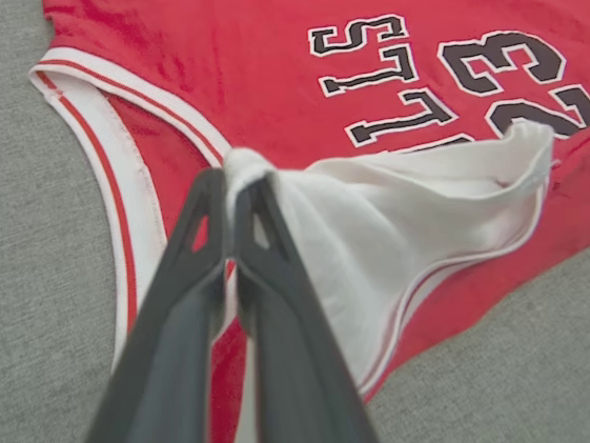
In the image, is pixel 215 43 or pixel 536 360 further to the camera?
pixel 215 43

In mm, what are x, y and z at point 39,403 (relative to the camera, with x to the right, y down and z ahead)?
(-91, 65, 180)

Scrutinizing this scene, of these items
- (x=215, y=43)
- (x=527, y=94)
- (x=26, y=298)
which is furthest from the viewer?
(x=527, y=94)

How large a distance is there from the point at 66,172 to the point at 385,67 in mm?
183

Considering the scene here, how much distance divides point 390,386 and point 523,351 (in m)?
0.07

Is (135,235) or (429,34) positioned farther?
(429,34)

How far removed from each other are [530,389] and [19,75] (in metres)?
0.28

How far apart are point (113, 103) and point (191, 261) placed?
0.18 meters

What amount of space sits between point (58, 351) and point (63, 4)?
187 mm

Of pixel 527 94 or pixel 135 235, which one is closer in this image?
pixel 135 235

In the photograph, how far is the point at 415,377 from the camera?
225 millimetres

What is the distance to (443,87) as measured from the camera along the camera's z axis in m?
0.29

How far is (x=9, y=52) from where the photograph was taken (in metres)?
0.24

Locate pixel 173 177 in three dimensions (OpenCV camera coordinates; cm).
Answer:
(-5.4, -2.0, 22.5)

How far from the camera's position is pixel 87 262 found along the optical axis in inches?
8.02

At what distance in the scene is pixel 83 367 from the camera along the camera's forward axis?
18.8cm

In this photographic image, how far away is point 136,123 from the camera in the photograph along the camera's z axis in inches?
9.23

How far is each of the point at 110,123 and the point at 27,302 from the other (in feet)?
0.30

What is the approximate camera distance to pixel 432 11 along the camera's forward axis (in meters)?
0.33

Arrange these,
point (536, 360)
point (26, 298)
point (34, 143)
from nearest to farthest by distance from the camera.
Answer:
1. point (26, 298)
2. point (34, 143)
3. point (536, 360)

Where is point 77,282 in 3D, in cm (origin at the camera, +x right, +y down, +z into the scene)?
(-8.7, 2.5, 19.9)

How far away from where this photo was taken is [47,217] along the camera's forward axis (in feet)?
0.68

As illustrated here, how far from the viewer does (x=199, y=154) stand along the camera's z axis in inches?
9.15
